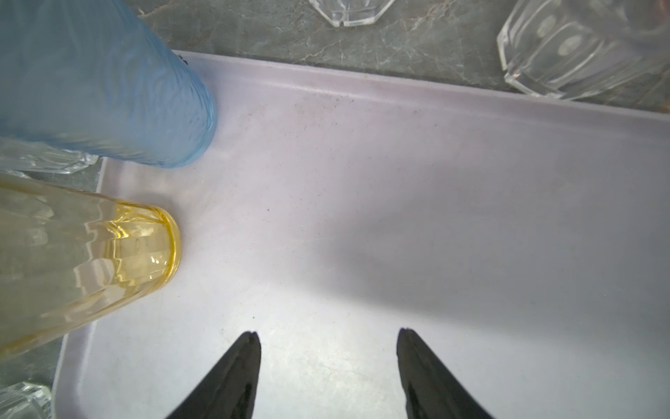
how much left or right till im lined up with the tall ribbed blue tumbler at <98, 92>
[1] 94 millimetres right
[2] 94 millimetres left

2

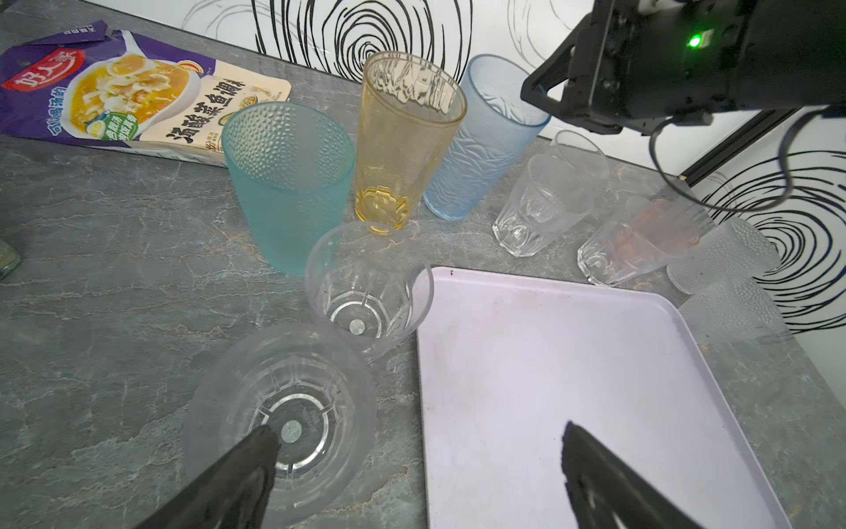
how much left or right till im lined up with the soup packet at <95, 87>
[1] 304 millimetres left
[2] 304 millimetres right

1

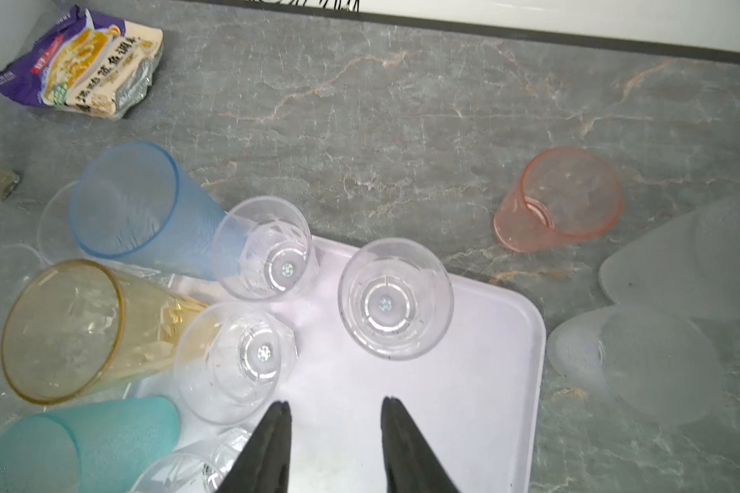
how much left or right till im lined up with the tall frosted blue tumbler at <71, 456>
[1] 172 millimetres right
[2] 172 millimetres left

2

